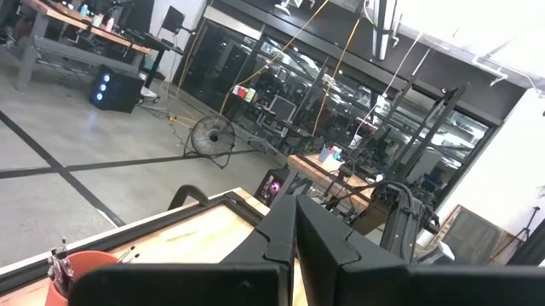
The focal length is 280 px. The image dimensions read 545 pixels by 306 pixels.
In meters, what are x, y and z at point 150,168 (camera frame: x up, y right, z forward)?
(-0.126, -1.194, 2.649)

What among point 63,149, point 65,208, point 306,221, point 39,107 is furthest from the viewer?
point 39,107

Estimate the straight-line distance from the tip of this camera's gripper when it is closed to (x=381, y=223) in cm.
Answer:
55.1

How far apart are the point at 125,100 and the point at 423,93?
434.0 cm

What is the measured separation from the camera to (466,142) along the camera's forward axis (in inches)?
176.23

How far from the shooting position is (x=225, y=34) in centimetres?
496.3

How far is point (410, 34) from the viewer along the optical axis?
14.064 ft

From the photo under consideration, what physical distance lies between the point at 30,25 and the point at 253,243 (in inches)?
154.13

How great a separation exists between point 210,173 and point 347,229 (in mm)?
3281

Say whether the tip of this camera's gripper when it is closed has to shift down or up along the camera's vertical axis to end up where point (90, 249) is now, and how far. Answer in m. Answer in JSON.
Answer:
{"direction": "down", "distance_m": 0.142}

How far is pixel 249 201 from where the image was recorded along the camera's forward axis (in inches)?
38.87

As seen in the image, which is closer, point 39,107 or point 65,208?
point 65,208

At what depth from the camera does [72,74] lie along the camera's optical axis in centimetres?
340.3

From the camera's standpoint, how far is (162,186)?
2.474 meters

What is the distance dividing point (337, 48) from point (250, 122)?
1942mm

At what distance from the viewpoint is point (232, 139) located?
11.770ft

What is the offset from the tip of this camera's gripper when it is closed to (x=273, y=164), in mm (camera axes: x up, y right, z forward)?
(-140, -17, 4880)

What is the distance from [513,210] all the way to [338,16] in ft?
13.366

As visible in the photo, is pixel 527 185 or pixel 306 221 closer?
pixel 306 221

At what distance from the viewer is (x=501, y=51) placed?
3.662 metres

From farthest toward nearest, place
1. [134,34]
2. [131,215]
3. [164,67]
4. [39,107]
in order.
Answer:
[164,67]
[134,34]
[39,107]
[131,215]

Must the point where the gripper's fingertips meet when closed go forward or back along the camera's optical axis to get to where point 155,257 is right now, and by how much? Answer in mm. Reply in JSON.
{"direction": "forward", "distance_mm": 434}

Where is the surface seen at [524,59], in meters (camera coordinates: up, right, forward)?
(1.267, 3.314, 3.605)

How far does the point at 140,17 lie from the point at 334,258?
4436 mm

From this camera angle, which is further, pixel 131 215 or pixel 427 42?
pixel 427 42

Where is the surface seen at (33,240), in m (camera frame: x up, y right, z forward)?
(-0.435, -1.223, 1.386)

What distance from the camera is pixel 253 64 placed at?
4862mm
